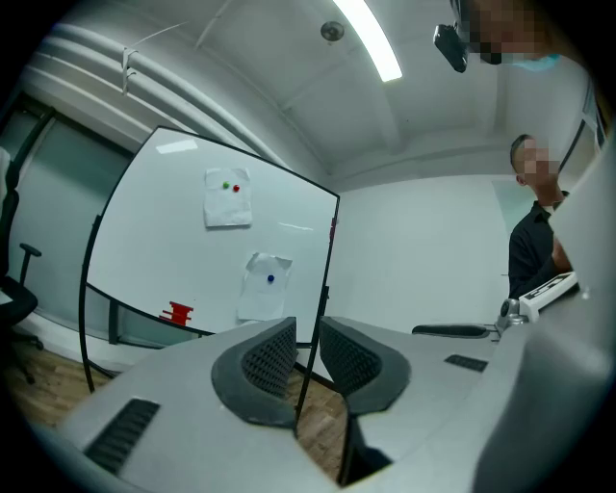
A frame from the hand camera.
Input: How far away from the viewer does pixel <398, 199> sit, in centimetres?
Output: 153.2 centimetres
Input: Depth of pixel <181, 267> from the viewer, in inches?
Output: 18.7 inches
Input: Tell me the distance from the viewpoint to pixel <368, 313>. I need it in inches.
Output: 51.8 inches
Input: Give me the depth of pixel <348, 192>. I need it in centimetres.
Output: 211.9 centimetres
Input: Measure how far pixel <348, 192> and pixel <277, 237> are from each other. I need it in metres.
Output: 1.799 metres
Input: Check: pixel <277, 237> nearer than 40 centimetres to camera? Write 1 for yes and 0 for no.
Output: 0
